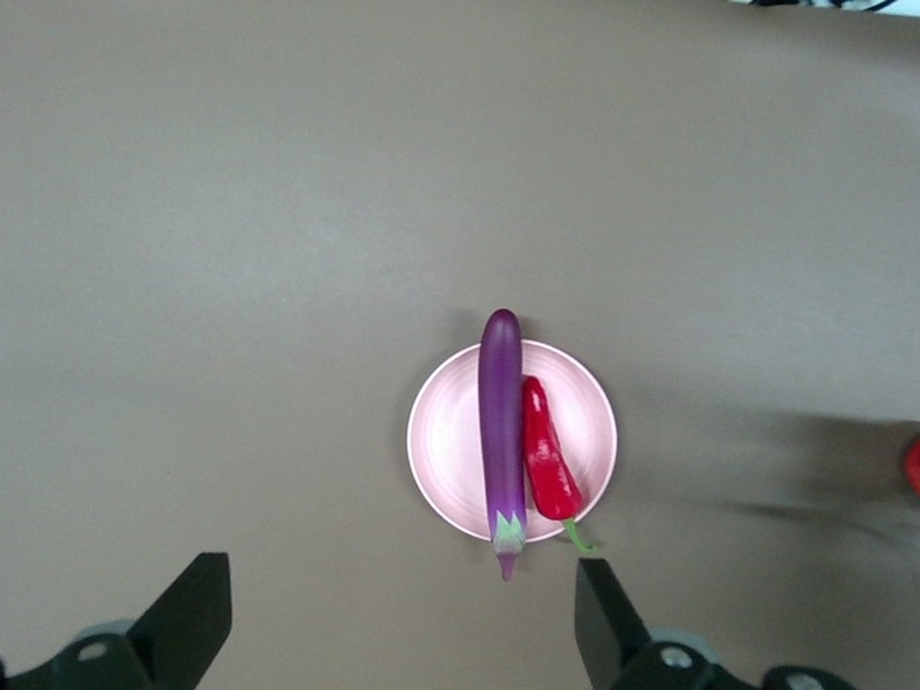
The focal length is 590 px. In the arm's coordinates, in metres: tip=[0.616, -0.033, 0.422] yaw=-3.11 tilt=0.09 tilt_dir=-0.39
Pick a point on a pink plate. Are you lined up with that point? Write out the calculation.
Pink plate: at (444, 419)
Going straight down, the gripper lands at: (466, 411)
Error right in the image ≈ -0.023 m
Error up in the image ≈ -0.008 m
Image right, in the arm's axes = (cos(yaw), sin(yaw)) = (cos(-3.11), sin(-3.11)) = (-1.000, -0.032)
Image up, in the arm's axes = (-sin(yaw), cos(yaw)) = (0.032, -1.000)
Move = error right · image right + error up · image up = -0.023 · (-1.000, -0.032) + (-0.008) · (0.032, -1.000) = (0.023, 0.009) m
New position = tip + move = (0.616, -0.033) + (0.023, 0.009) = (0.639, -0.024) m
Distance to move = √(0.023² + 0.009²) = 0.025 m
Lined up (within 0.02 m)? 0.025 ≥ 0.02, so no
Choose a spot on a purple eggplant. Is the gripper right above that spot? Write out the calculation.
Purple eggplant: at (501, 348)
Going straight down, the gripper lands at: (466, 411)
Error right in the image ≈ 0.033 m
Error up in the image ≈ 0.062 m
Image right, in the arm's axes = (cos(yaw), sin(yaw)) = (cos(-3.11), sin(-3.11)) = (-1.000, -0.032)
Image up, in the arm's axes = (-sin(yaw), cos(yaw)) = (0.032, -1.000)
Move = error right · image right + error up · image up = 0.033 · (-1.000, -0.032) + 0.062 · (0.032, -1.000) = (-0.031, -0.063) m
New position = tip + move = (0.616, -0.033) + (-0.031, -0.063) = (0.585, -0.096) m
Distance to move = √((-0.031)² + (-0.063)²) = 0.070 m
Lined up (within 0.02 m)? 0.070 ≥ 0.02, so no
